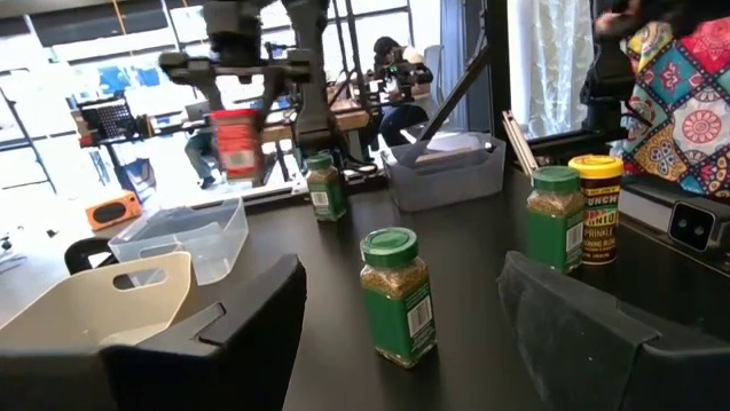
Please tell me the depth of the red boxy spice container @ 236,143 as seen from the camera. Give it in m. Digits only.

0.418

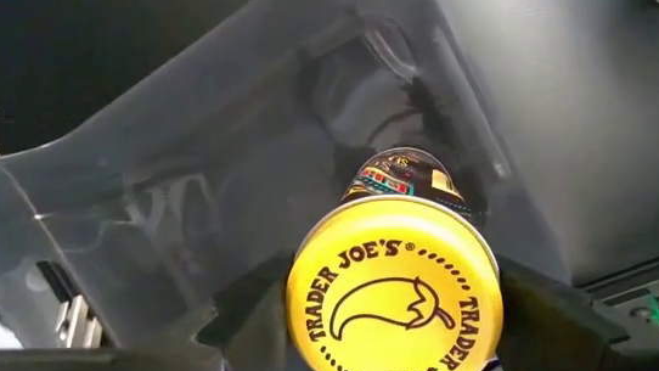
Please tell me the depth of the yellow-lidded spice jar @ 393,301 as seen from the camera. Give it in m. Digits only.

0.078

